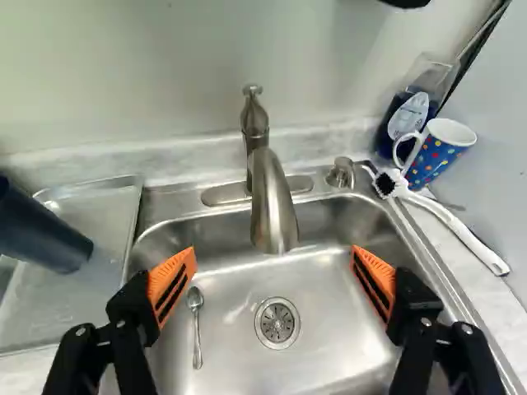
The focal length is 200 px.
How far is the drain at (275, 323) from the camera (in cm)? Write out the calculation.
Real size ≈ 11.7 cm
Endpoints: (254, 323), (300, 323)
Size in pixels = 300 − 254 = 46 px
Distance = focal length × real size ÷ size in pixels = 200 × 11.7 ÷ 46 = 50.9 cm
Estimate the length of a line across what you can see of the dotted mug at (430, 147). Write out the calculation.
Real size ≈ 9.4 cm
Endpoints: (418, 132), (447, 167)
Size in pixels = √((447 − 418)² + (167 − 132)²) = 45 px
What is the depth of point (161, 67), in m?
0.330
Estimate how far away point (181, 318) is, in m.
0.491
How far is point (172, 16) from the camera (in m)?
0.282
